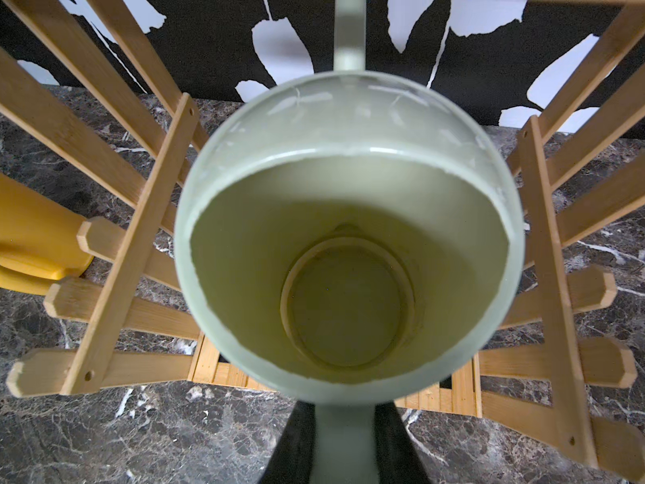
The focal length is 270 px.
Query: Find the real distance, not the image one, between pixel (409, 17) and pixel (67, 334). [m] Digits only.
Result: 0.504
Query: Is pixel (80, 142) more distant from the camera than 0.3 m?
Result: No
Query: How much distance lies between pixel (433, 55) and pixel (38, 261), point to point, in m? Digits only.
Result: 0.486
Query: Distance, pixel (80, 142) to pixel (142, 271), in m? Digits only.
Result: 0.080
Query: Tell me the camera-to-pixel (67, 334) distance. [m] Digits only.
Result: 0.324
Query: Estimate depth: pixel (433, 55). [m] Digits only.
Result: 0.326
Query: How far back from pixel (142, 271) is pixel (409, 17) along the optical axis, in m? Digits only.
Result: 0.099
